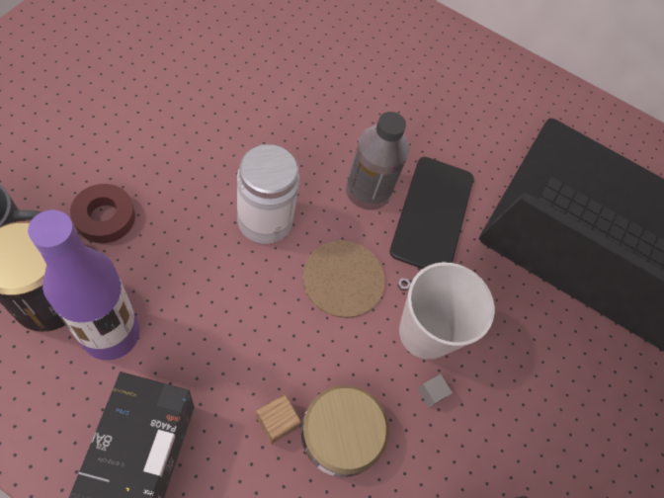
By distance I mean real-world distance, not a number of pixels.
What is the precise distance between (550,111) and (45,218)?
2.270 ft

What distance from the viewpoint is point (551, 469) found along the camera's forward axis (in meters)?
0.637

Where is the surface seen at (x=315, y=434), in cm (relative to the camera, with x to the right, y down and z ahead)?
(-1.6, 17.8, 58.6)

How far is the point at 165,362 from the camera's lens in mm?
631

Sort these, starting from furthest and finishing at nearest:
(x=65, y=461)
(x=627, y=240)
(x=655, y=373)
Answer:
(x=627, y=240) → (x=655, y=373) → (x=65, y=461)

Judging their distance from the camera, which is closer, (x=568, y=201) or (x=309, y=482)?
(x=309, y=482)

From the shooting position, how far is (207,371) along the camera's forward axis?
633mm

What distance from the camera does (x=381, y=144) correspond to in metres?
0.654

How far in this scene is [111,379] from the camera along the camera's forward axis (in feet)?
2.020

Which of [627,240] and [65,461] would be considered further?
[627,240]

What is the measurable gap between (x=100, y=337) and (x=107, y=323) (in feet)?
0.090

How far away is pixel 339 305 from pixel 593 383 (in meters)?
0.298

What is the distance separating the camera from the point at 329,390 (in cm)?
60.8

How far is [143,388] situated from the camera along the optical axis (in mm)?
544

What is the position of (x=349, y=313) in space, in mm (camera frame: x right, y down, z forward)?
(19, 72, 680)

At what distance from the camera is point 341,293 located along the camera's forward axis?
68.9cm

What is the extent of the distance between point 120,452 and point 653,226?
67.9 centimetres

